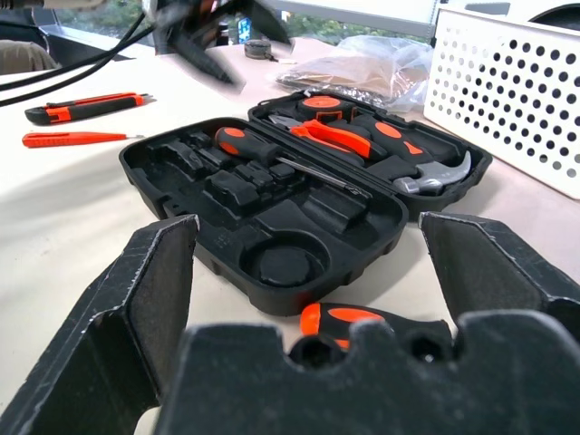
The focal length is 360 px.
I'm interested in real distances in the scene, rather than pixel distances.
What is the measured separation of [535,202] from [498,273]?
13.91 inches

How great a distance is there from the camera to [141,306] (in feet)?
0.203

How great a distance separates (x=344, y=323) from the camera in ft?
0.668

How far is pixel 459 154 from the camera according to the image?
0.358 meters

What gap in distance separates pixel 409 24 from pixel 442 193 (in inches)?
24.38

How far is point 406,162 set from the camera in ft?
1.114

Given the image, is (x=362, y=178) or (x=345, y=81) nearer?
(x=362, y=178)

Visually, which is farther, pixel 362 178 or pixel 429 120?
pixel 429 120

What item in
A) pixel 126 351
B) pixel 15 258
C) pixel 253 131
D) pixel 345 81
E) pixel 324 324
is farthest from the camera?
pixel 345 81

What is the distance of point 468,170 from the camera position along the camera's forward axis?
1.113ft

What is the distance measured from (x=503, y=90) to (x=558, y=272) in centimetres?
40.8

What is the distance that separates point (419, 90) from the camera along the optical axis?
52.1cm

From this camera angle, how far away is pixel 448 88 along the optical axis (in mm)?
442

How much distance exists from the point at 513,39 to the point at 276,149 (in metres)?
0.275

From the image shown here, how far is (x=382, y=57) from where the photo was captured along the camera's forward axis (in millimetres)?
579

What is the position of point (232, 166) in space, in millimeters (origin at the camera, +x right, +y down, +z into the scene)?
(-52, -48, 353)

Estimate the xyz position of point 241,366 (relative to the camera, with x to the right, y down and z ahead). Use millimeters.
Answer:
(-6, 20, 46)
